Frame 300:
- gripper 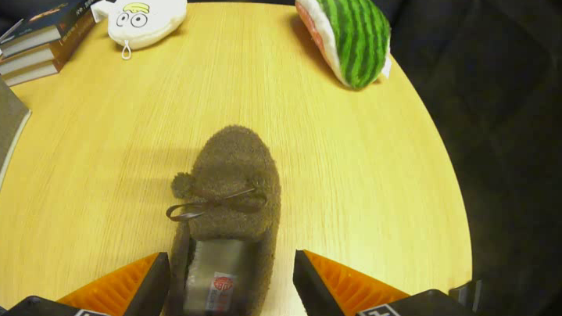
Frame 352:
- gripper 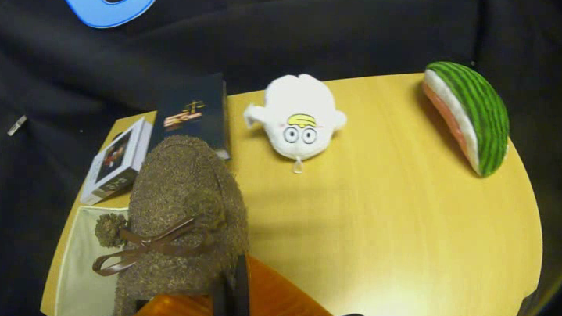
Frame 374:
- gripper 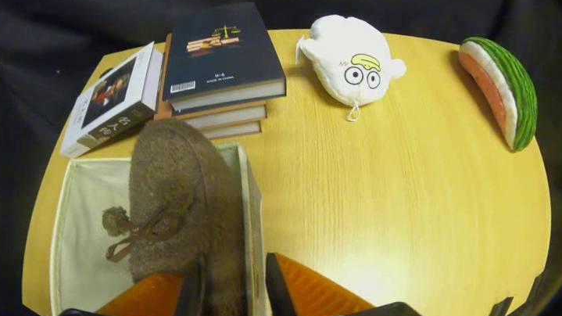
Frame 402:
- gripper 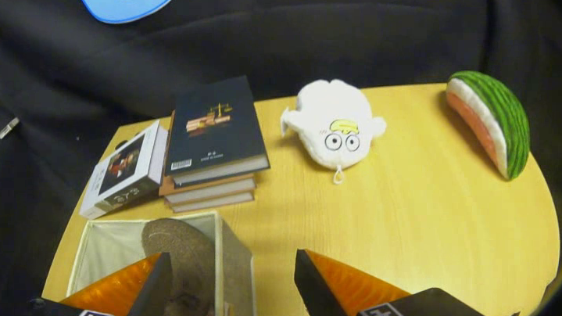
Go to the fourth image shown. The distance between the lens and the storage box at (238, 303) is 0.248 metres.
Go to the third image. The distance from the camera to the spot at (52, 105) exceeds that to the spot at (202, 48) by 0.270 metres.
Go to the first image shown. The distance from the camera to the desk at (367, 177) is 0.300 metres.
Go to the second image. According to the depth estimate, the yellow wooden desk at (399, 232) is 0.381 metres from the camera.
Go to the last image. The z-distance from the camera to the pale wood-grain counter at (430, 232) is 0.359 metres.
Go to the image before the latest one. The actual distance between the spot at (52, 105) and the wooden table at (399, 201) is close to 1.062 metres.
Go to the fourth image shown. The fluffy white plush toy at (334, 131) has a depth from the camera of 0.432 metres.
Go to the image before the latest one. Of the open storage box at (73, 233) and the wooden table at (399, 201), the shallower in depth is the open storage box.
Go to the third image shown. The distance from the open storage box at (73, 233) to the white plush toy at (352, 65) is 0.468 metres.
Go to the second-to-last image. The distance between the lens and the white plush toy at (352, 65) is 0.369 metres.
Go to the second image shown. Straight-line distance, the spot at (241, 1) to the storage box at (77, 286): 0.814 metres.
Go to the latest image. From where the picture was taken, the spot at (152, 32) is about 0.549 metres away.
